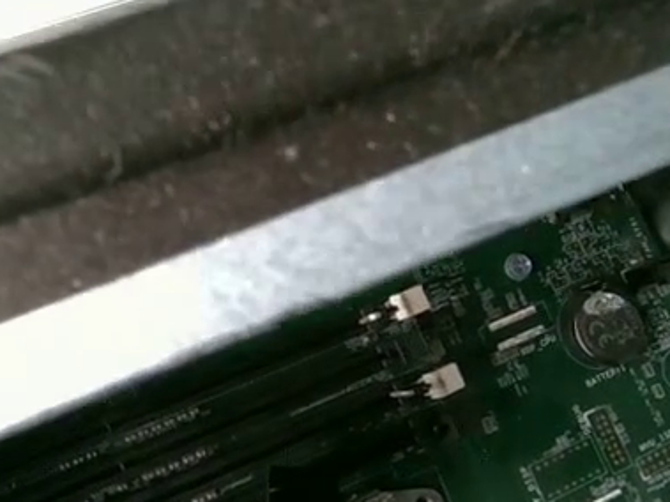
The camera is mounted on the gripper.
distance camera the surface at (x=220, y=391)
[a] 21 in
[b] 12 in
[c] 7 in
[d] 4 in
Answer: c
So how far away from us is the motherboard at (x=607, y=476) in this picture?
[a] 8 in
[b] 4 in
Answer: a
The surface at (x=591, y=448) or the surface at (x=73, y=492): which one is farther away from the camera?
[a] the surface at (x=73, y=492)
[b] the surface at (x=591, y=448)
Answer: b
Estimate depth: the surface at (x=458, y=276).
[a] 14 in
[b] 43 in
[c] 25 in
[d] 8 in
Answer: d
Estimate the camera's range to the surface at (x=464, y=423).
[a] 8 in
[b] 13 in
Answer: a
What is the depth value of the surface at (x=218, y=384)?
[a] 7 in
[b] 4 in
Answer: a
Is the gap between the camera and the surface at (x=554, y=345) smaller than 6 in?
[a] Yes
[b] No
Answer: b
